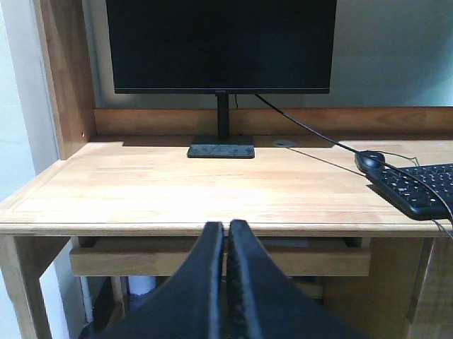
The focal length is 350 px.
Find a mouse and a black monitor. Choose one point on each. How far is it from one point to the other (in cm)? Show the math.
Mouse: at (370, 161), depth: about 76.6 cm
Black monitor: at (221, 46), depth: about 82.7 cm
Difference in the image plane: about 42.2 cm
Depth difference = 82.7 - 76.6 = 6.1 cm
Distance = sqrt(difference in the image plane^2 + depth difference^2) = sqrt(42.2^2 + 6.1^2) = 42.6 cm
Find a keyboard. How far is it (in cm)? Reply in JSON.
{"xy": [417, 188], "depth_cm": 63.4}
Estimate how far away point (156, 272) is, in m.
0.599
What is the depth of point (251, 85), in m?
0.855
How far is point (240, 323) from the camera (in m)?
0.074
